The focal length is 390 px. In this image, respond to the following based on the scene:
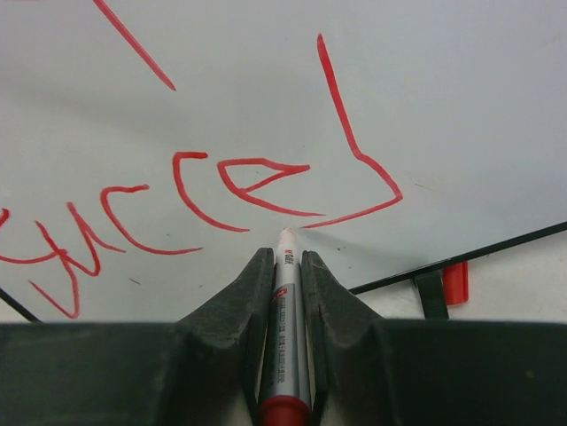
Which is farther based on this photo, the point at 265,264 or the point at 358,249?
the point at 358,249

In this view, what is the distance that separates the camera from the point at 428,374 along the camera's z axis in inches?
1.20

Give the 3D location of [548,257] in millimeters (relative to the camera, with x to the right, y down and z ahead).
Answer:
(155, 26, 218)

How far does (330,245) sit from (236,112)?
0.085 m

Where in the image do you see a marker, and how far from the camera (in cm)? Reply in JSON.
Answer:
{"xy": [283, 284], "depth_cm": 11.7}

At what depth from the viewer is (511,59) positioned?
0.492 ft

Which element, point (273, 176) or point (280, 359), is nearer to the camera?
point (280, 359)

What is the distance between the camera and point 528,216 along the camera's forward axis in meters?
0.192

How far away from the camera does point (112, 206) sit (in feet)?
0.634

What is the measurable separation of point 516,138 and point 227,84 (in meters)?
0.129

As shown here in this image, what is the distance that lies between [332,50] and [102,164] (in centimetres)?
11.5

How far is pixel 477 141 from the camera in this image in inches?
6.67

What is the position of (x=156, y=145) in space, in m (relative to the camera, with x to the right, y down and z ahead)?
(-0.057, -0.030, 0.174)

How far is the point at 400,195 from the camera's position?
0.186 m

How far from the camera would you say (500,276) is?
223 mm

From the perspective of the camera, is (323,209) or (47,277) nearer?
(323,209)

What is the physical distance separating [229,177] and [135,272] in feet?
0.279

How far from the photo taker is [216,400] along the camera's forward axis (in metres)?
0.052
